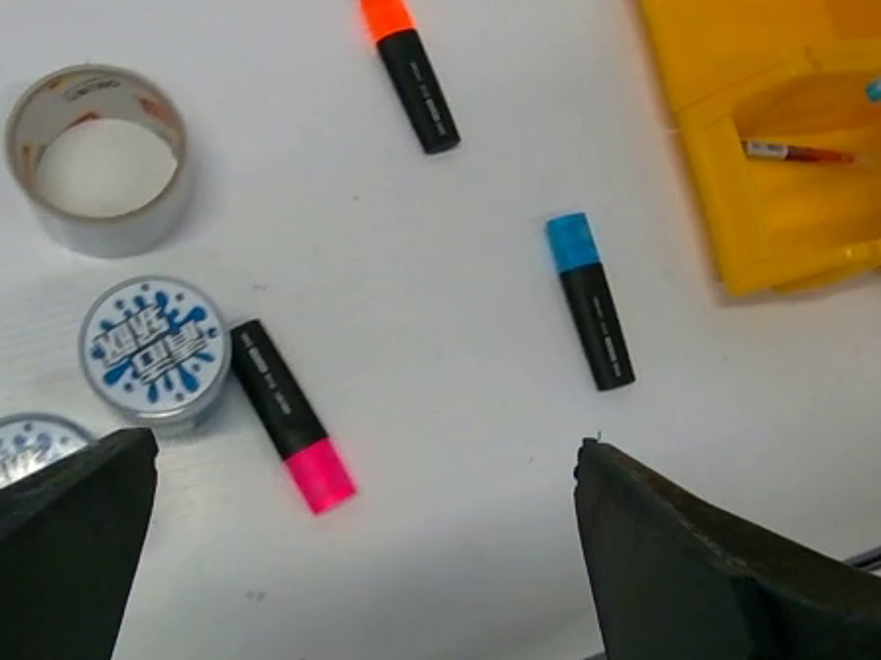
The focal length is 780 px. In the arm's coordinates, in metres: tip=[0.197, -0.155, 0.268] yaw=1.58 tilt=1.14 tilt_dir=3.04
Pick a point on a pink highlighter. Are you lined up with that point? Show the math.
Pink highlighter: at (298, 436)
Going straight down, the gripper lands at: (256, 518)
Gap right in the image ≈ 0.017 m
Gap up in the image ≈ 0.041 m
Image right, in the arm's axes = (cos(yaw), sin(yaw)) = (cos(1.58), sin(1.58)) = (-0.009, 1.000)
Image up, in the arm's axes = (-sin(yaw), cos(yaw)) = (-1.000, -0.009)
Move = gap right · image right + gap up · image up = 0.017 · (-0.009, 1.000) + 0.041 · (-1.000, -0.009) = (-0.041, 0.017) m
New position = tip + move = (0.197, -0.155) + (-0.041, 0.017) = (0.156, -0.138) m
Distance to move = √((-0.041)² + 0.017²) = 0.044 m
Lined up (within 0.02 m)? 0.044 ≥ 0.02, so no
